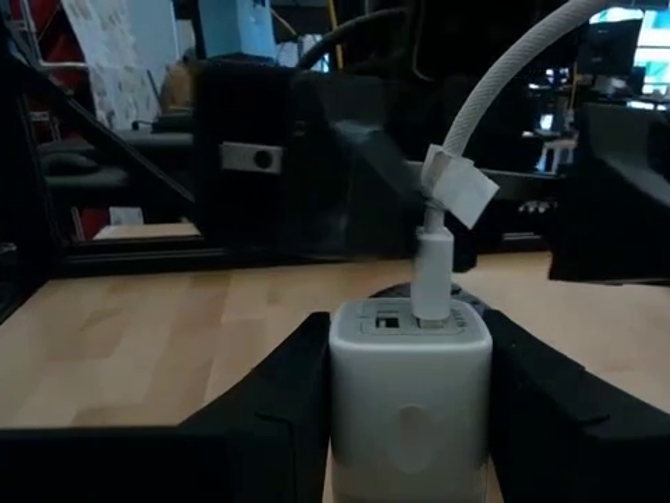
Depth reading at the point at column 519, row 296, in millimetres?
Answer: Approximately 497 millimetres
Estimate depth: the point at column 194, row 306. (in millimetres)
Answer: Approximately 488 millimetres
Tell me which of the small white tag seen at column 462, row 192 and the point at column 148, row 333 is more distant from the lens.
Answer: The point at column 148, row 333
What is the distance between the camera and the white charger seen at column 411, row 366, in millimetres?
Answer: Approximately 82 millimetres
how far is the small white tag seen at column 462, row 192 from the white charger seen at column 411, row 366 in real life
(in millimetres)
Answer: Approximately 34 millimetres
